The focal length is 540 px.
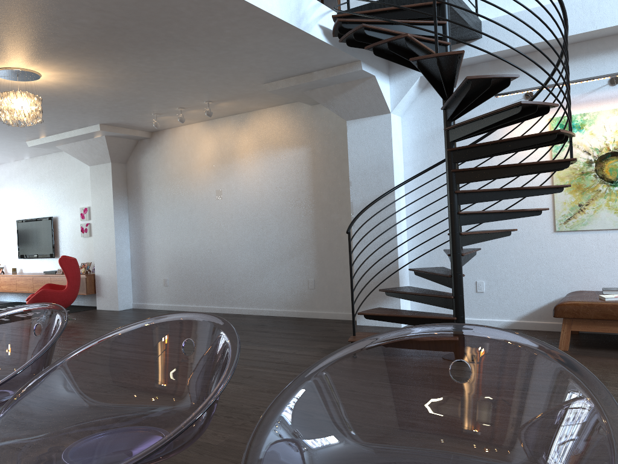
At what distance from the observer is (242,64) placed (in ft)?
18.6

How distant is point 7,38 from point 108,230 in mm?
4967

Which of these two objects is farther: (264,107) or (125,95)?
(264,107)

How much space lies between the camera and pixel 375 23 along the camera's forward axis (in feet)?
15.2

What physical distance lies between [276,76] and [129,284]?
5.03m

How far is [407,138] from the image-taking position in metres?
6.55

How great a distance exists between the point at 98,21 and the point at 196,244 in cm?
459

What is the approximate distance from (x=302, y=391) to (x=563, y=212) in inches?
214

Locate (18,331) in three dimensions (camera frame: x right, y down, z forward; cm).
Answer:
(-89, 31, 164)

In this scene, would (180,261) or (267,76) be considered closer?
(267,76)

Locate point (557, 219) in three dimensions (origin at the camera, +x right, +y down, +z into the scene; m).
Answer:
(2.62, -0.13, 5.65)

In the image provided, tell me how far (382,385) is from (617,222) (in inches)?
209

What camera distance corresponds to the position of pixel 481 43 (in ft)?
18.9

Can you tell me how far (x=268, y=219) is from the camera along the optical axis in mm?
7738

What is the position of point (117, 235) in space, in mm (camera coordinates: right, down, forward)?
(-3297, 57, 9208)

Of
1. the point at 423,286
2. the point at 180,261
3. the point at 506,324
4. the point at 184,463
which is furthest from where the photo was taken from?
the point at 180,261

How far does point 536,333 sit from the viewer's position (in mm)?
5621

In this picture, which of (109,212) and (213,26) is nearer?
(213,26)

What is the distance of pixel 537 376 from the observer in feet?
2.73

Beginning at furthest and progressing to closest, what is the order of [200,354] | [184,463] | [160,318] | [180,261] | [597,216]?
[180,261], [597,216], [184,463], [160,318], [200,354]

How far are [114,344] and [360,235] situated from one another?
5430mm

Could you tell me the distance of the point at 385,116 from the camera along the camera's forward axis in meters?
6.37

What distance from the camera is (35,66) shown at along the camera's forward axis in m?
5.38
